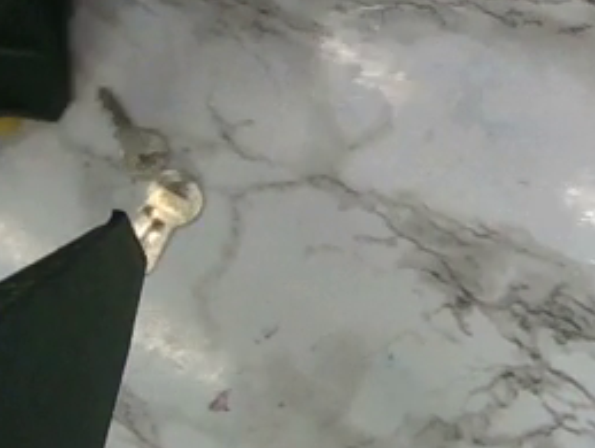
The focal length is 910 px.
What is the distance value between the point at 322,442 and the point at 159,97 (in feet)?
0.464

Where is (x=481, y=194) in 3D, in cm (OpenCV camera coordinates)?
(6.8, -1.1, 32.6)

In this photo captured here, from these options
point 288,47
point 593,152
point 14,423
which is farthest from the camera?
point 288,47

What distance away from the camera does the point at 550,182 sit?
12.65 inches

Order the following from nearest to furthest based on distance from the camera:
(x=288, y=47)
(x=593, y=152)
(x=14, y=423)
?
1. (x=14, y=423)
2. (x=593, y=152)
3. (x=288, y=47)

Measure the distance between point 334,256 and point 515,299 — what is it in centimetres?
6.8

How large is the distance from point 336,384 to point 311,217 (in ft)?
0.201

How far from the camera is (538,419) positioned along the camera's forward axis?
0.322m

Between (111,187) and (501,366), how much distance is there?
160 millimetres

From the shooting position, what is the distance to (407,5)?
33.2 centimetres

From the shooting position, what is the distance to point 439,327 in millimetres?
329

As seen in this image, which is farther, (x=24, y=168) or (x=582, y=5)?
(x=24, y=168)

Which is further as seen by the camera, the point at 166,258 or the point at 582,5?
the point at 166,258

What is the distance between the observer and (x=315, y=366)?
0.338 m

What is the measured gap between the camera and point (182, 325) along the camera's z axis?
1.143 feet

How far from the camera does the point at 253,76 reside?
0.344 metres

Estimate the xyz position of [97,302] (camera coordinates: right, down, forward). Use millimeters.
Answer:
(-28, 11, 138)

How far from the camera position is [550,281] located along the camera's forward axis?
12.65 inches

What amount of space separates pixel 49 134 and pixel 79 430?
0.245 meters

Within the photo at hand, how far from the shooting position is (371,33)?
33.5 cm

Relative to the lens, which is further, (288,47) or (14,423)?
(288,47)

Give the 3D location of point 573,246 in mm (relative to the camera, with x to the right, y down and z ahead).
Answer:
(100, 9, 320)
